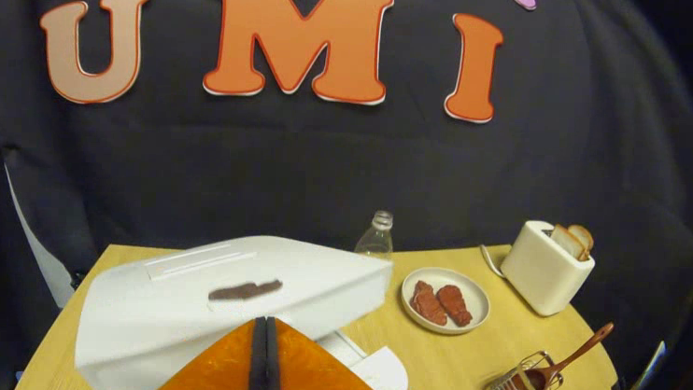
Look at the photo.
Next: the spot at 485,157 or the spot at 169,153, which is closer to the camera? -> spot at 169,153
Tell me how far into the scene the spot at 300,201 sits, measured from the camera. I need it in mm. Roughly is fine. -> 644
Depth to the spot at 381,142, please. I need it in mm. Roughly is fine. -> 614
Work out how far the spot at 138,254 is from the camera's viewpoint. I need it in mm. Roughly is fine. -> 550
what is distance between the spot at 381,142 and the spot at 138,254
I need it in mm. Roughly is fine. -> 619
